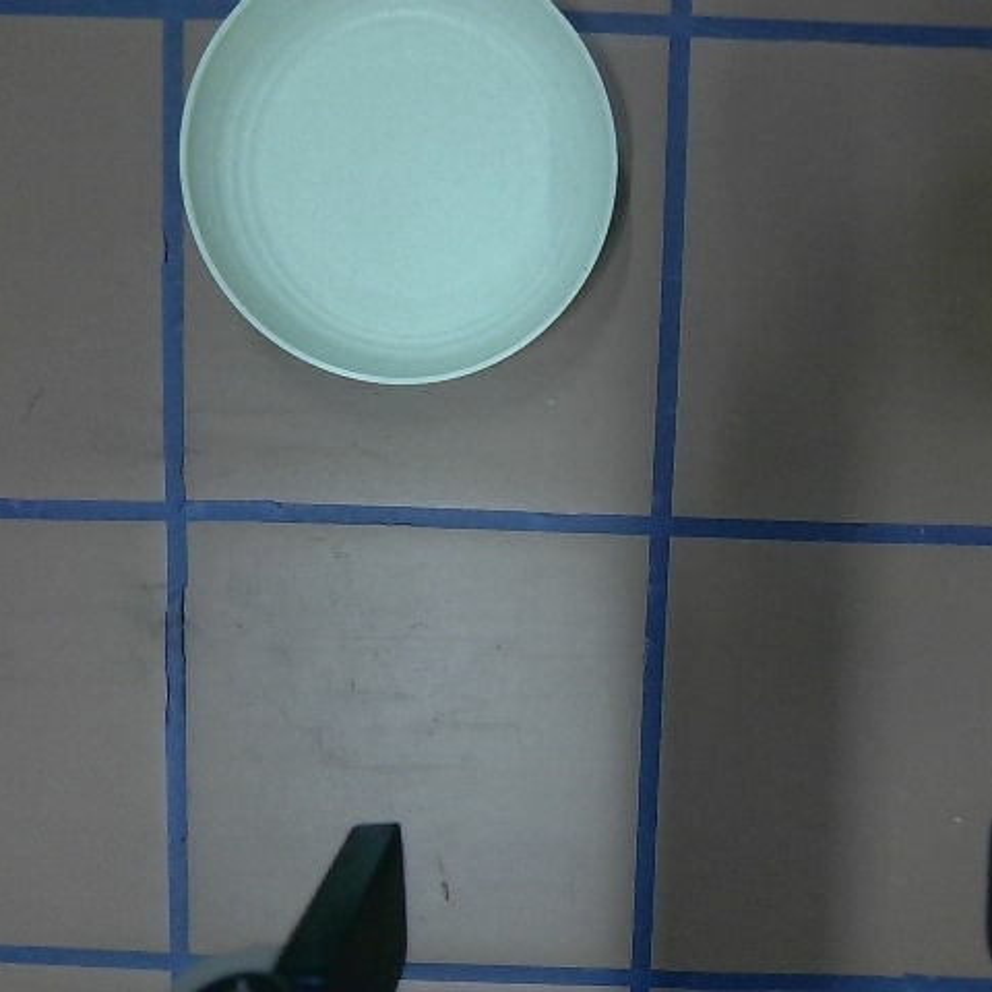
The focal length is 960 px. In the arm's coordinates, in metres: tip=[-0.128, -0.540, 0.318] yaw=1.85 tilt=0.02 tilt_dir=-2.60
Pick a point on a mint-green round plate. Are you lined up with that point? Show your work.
Mint-green round plate: pixel (399, 164)
Spot straight below the gripper: (643, 558)
Error right in the picture ≈ -0.115 m
Error up in the picture ≈ 0.192 m
Picture right, in the arm's axes = (cos(yaw), sin(yaw)) = (cos(1.85), sin(1.85)) = (-0.276, 0.961)
Picture up, in the arm's axes = (-sin(yaw), cos(yaw)) = (-0.961, -0.276)
Move = error right × picture right + error up × picture up = -0.115 × (-0.276, 0.961) + 0.192 × (-0.961, -0.276) = (-0.153, -0.164) m
New position = tip + move = (-0.128, -0.540) + (-0.153, -0.164) = (-0.281, -0.704) m
Distance to move = √((-0.153)² + (-0.164)²) = 0.224 m
Lined up (within 0.02 m)? 0.224 ≥ 0.02, so no
